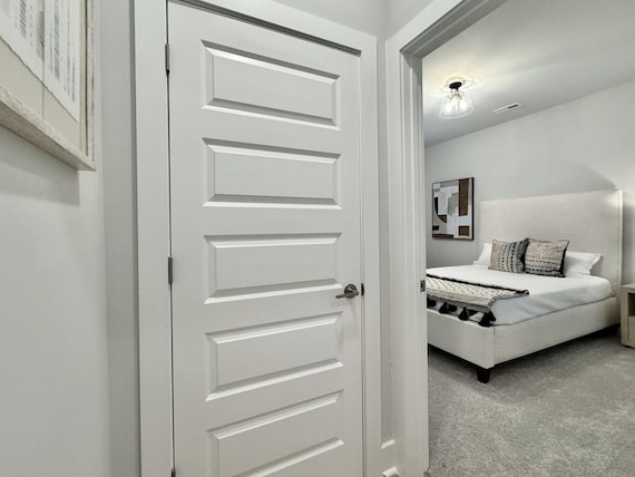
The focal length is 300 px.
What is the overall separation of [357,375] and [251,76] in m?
1.37

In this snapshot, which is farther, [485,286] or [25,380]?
[485,286]

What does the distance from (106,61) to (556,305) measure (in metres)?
3.49

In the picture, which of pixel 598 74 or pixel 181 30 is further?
pixel 598 74

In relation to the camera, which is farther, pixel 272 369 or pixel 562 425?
pixel 562 425

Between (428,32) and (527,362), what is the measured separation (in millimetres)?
2806

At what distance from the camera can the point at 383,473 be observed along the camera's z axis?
1.45 meters

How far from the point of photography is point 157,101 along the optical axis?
1.03 m

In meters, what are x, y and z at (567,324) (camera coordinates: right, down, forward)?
(2.31, 0.79, 2.76)

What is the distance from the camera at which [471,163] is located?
4795 millimetres

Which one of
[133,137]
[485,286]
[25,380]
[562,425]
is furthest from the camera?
[485,286]

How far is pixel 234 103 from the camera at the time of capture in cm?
115

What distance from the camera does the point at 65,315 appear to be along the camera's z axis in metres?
0.66

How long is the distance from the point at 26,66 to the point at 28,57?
0.02 m

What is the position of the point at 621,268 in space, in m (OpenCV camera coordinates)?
(3.31, 0.32, 3.25)

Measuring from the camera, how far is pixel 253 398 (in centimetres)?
119

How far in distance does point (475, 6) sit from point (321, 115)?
69 cm

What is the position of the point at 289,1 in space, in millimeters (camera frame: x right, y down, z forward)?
(-121, -1004, 1252)

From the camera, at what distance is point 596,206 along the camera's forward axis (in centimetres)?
337

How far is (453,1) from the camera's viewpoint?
1122mm

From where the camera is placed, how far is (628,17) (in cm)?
210

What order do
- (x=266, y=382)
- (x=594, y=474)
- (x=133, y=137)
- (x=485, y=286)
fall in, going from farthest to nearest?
(x=485, y=286), (x=594, y=474), (x=266, y=382), (x=133, y=137)

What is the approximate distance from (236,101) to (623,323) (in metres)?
4.08
